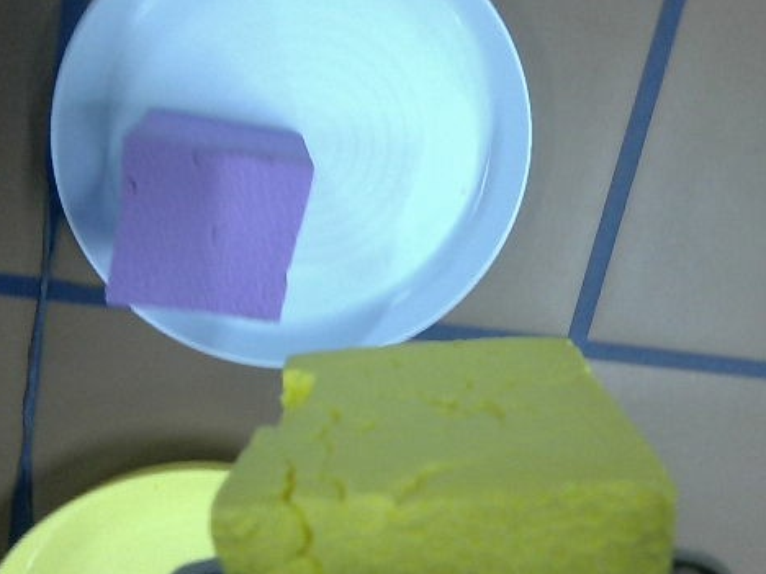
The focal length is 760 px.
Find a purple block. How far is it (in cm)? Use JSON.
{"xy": [215, 215], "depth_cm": 27.5}
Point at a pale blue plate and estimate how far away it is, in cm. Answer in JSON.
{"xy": [490, 152], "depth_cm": 33.9}
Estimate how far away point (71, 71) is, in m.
0.30
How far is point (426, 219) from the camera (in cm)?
34.6
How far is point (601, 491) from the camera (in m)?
0.10
